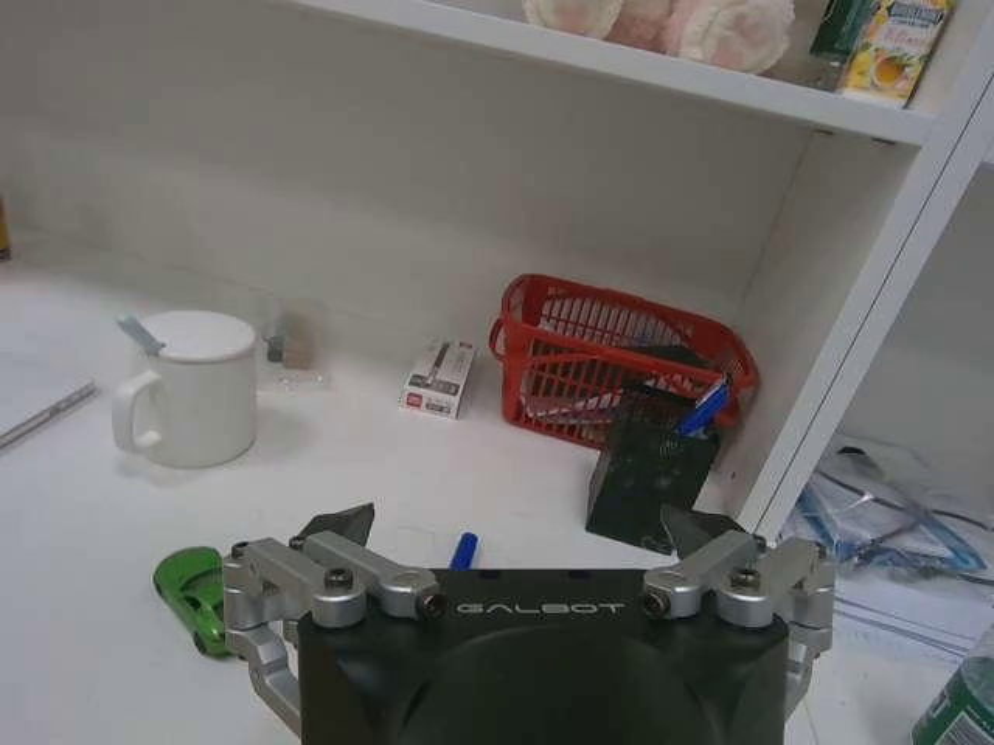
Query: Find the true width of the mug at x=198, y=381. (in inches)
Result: 3.7 in
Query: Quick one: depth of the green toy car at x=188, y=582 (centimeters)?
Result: 35.0 cm
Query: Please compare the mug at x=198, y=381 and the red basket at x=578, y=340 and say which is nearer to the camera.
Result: The mug
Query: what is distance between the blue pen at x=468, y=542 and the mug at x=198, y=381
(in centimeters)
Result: 22.6 cm
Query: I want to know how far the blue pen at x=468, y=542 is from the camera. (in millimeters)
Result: 437 mm
